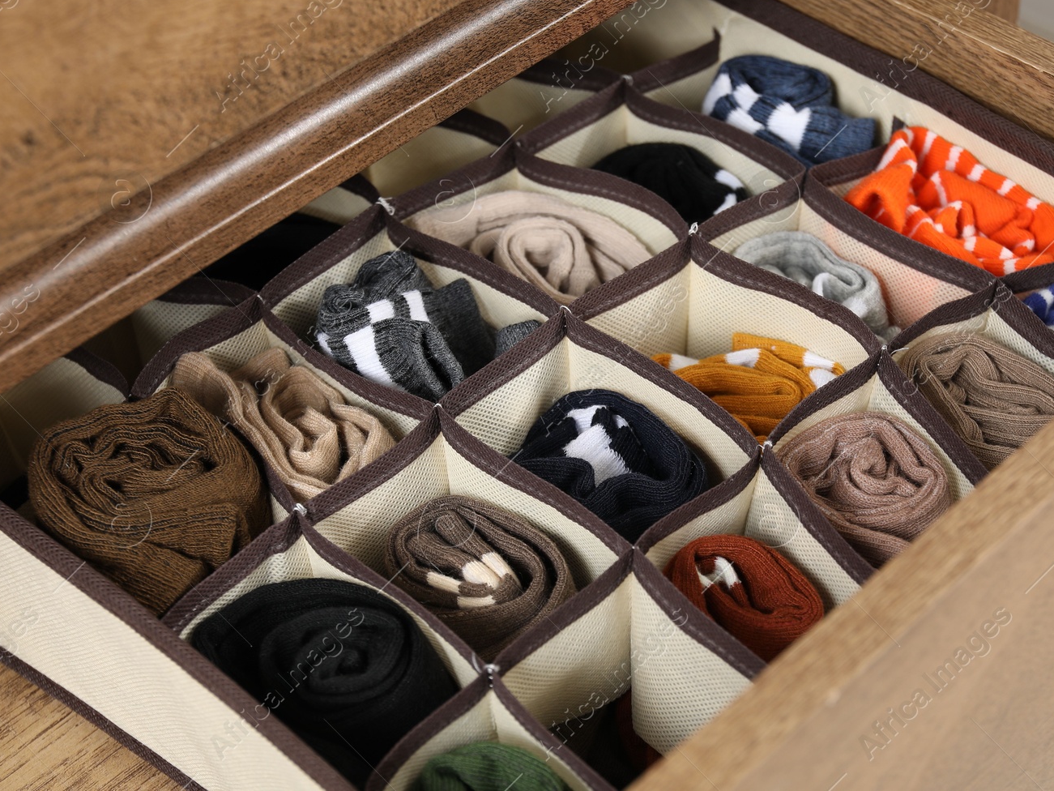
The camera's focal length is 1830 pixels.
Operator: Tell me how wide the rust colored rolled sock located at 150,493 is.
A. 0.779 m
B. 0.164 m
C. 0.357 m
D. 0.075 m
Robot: D.
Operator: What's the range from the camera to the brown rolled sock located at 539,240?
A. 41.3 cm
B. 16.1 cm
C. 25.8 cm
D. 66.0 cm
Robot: D.
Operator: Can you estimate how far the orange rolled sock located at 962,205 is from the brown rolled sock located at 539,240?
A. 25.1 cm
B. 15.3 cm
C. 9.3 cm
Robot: B.
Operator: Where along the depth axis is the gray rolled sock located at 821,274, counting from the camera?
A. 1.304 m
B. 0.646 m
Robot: B.
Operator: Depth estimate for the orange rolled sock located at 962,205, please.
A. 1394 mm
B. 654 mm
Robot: B.
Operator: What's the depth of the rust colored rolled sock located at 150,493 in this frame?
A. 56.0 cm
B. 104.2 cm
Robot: A.
